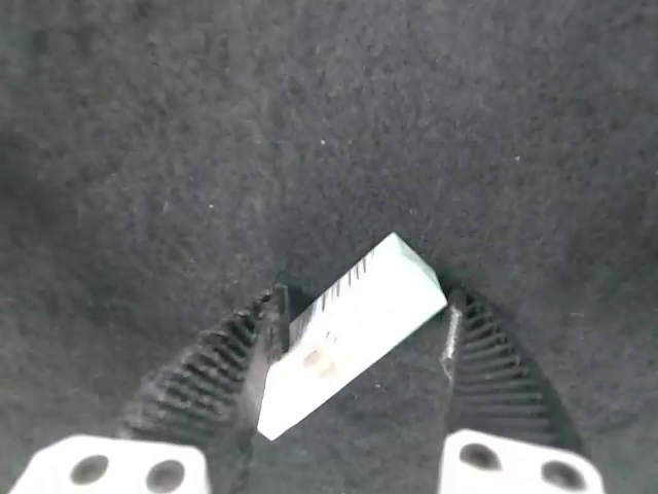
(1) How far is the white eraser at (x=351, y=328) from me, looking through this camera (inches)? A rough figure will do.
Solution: 5 inches
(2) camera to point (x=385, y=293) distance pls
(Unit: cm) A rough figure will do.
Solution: 11 centimeters
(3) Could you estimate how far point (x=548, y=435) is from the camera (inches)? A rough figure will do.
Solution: 3 inches
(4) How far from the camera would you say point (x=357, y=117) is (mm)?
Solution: 108 millimeters
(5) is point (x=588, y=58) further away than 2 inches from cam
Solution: Yes
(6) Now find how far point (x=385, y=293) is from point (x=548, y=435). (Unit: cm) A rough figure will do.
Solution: 5 centimeters
